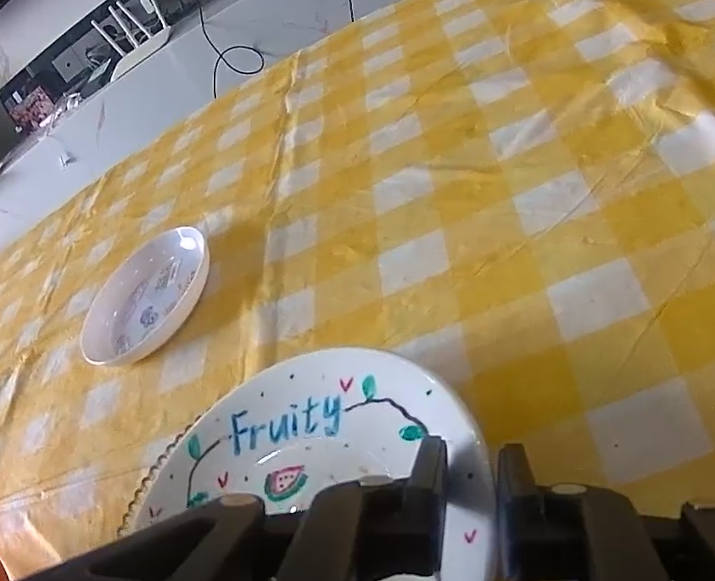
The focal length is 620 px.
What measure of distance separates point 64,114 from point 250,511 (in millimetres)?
1824

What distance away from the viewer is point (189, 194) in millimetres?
437

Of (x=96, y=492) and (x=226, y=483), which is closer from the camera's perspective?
(x=226, y=483)

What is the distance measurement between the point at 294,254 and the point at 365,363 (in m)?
0.134

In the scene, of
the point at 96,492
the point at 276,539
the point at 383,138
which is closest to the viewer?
the point at 276,539

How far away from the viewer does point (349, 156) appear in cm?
35.3

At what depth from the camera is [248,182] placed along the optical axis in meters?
0.399

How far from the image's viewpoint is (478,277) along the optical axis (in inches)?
9.38

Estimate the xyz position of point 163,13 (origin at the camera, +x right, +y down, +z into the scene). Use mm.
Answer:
(-564, -756, 1591)

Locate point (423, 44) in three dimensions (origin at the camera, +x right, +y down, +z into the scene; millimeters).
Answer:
(41, -170, 416)

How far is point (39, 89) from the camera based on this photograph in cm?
176.7

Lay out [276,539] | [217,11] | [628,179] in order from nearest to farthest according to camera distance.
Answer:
[276,539] < [628,179] < [217,11]

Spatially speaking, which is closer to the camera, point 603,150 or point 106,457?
point 603,150

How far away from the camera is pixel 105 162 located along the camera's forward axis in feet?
5.421

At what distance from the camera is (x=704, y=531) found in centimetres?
7.0

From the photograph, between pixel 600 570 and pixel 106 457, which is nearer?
pixel 600 570

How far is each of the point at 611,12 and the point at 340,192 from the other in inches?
7.47

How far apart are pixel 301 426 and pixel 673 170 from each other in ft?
0.552

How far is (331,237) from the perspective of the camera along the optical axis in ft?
1.007

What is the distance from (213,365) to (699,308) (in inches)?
8.16

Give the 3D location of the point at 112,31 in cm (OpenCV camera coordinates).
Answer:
(-72.6, -72.6, 162.1)

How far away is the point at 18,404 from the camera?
0.379 metres
